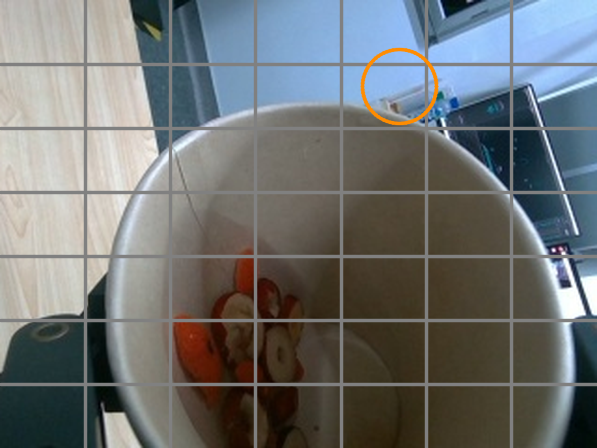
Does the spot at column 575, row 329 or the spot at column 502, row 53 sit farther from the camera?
The spot at column 502, row 53
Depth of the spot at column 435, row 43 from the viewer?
Around 132.5 centimetres
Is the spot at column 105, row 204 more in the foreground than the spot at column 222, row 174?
No
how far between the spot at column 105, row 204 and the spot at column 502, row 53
Around 128.1 centimetres
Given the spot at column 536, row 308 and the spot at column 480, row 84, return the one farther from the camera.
The spot at column 480, row 84
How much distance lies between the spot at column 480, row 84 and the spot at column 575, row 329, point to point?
Around 161.9 centimetres
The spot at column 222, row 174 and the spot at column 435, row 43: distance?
Around 143.0 centimetres
